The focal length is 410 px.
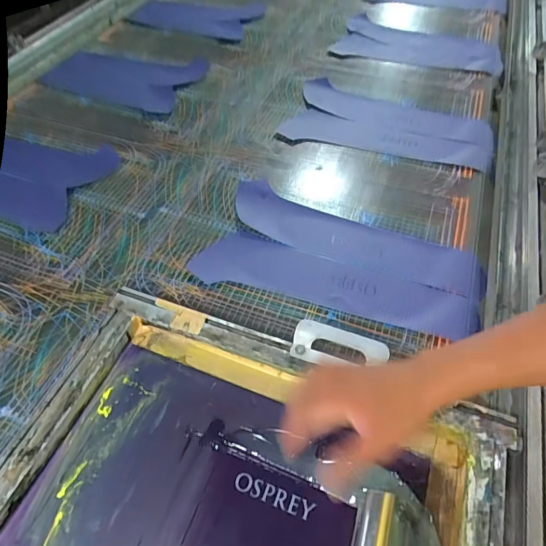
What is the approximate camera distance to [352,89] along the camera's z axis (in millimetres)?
941

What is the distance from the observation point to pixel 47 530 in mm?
442

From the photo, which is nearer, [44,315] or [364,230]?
[44,315]

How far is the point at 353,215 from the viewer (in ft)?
2.376

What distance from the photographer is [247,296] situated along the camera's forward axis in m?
0.626

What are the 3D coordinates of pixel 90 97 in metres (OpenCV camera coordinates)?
(-0.437, -0.418, 0.972)

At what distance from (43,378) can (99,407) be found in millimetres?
98

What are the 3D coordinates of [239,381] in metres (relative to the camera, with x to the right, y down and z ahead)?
(-0.045, 0.145, 0.541)

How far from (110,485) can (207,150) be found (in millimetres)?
626

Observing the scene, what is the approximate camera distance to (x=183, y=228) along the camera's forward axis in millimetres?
714

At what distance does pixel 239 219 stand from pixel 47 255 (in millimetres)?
328

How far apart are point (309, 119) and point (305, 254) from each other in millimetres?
375

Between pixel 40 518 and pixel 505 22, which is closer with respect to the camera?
pixel 40 518

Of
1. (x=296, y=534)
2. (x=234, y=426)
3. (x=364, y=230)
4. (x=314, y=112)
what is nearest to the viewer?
(x=296, y=534)

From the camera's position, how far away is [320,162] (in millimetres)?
809

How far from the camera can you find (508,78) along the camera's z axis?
1027 mm

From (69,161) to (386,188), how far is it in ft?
2.080

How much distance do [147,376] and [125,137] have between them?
1.844 ft

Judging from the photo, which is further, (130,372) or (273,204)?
(273,204)

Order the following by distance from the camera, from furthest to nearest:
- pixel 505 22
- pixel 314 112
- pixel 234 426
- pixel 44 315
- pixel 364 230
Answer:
1. pixel 505 22
2. pixel 314 112
3. pixel 364 230
4. pixel 44 315
5. pixel 234 426

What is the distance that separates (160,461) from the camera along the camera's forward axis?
0.484 m

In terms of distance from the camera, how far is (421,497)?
0.455m

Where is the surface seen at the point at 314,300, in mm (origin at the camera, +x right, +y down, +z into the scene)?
(63, 42, 617)
